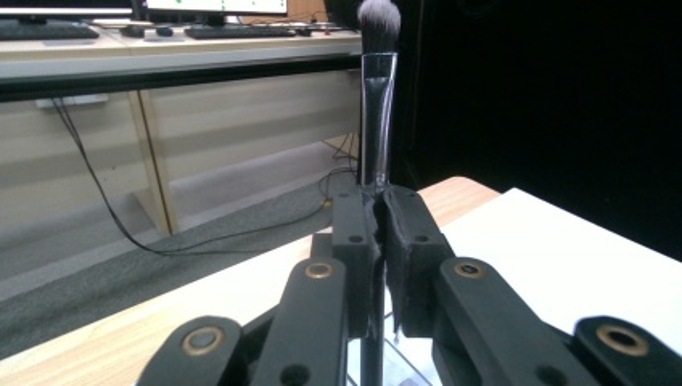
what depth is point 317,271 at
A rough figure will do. Approx. 3 inches.
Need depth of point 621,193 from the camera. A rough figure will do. Approx. 35 inches.
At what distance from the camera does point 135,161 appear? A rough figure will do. Approx. 48 inches.
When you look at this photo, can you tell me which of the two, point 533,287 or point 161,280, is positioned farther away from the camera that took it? Point 161,280.
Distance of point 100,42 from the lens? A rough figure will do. Approx. 41 inches.
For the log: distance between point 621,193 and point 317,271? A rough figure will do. Approx. 43 inches.
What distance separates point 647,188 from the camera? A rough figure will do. Approx. 33 inches.
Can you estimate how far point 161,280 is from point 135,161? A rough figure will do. Approx. 17 inches.
